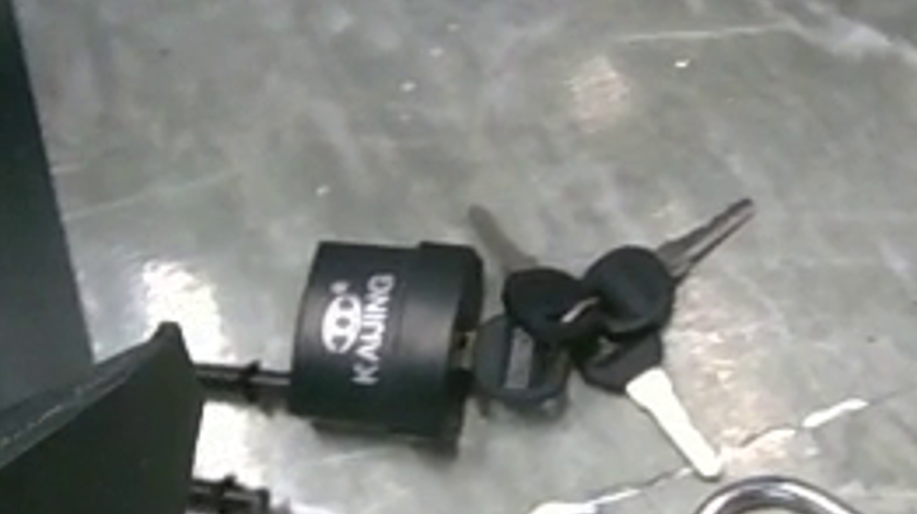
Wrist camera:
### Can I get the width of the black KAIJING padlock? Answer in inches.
1.9 inches.

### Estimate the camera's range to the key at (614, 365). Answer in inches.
16.1 inches.

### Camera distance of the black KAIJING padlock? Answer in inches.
15.4 inches.

